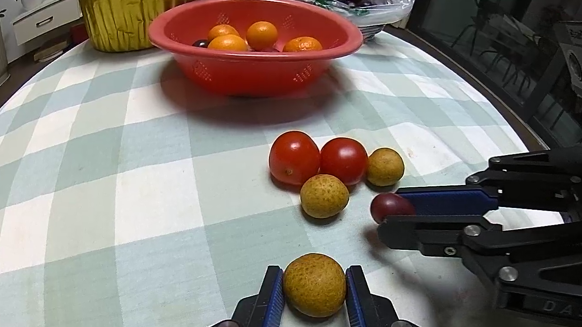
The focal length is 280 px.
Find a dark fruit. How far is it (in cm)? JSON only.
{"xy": [388, 203], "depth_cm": 14.2}
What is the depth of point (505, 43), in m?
1.668
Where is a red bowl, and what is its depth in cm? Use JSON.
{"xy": [223, 72], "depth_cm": 17.6}
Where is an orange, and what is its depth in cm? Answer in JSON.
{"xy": [260, 34], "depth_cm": 25.3}
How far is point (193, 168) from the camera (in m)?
0.164
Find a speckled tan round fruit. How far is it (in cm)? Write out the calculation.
Position in the image: (313, 282)
Endpoints: (314, 253), (314, 316)
Size in the image = 316 − 253 = 63 px
Real size ≈ 2.6 cm
Distance from the camera = focal length × real size / size in the image = 280 × 2.6 / 63 = 11.6 cm
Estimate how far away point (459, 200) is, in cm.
13.5
